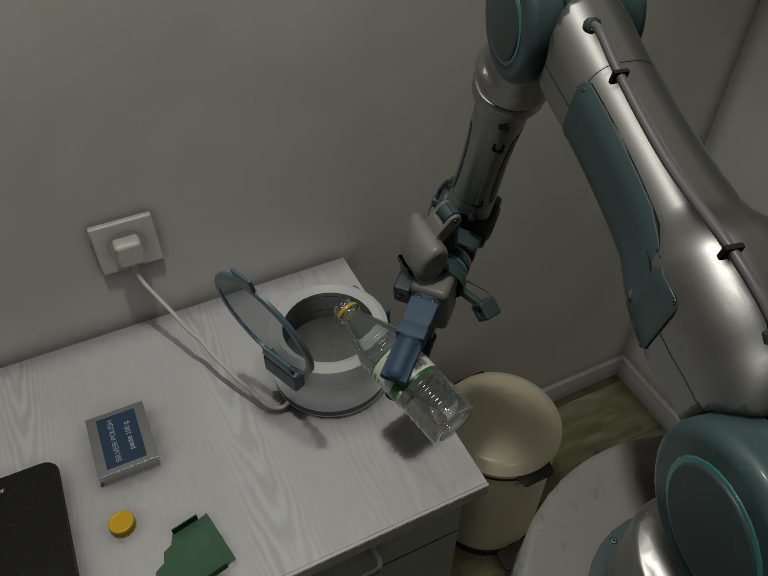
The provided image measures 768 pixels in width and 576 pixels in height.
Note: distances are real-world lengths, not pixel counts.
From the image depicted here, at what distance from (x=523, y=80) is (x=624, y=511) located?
361 mm

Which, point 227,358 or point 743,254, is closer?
point 743,254

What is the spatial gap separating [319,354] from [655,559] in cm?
60.1

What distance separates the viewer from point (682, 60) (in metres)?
1.251

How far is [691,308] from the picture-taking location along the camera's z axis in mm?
408

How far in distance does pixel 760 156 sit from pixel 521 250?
472mm

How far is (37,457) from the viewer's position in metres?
0.934

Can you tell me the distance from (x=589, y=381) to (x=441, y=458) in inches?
43.57

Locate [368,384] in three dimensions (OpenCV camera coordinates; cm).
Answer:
(-2.1, 12.9, 95.5)

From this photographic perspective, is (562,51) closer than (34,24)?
Yes

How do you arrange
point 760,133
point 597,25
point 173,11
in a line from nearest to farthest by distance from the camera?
point 597,25, point 173,11, point 760,133

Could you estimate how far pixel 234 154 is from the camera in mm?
971

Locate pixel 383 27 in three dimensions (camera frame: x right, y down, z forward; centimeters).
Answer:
(-0.1, -34.4, 94.3)

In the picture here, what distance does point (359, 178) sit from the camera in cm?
110.0

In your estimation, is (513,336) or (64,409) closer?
(64,409)

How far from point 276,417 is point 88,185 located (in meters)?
0.389

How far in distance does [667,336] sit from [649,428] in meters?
1.556

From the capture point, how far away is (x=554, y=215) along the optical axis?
1.385 metres

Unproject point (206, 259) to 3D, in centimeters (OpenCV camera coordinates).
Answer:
(-26.6, -4.3, 107.2)

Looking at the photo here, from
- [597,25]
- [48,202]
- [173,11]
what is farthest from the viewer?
[48,202]

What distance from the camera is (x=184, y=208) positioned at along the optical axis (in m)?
0.993

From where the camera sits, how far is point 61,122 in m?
0.837

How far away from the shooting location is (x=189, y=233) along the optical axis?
3.365ft
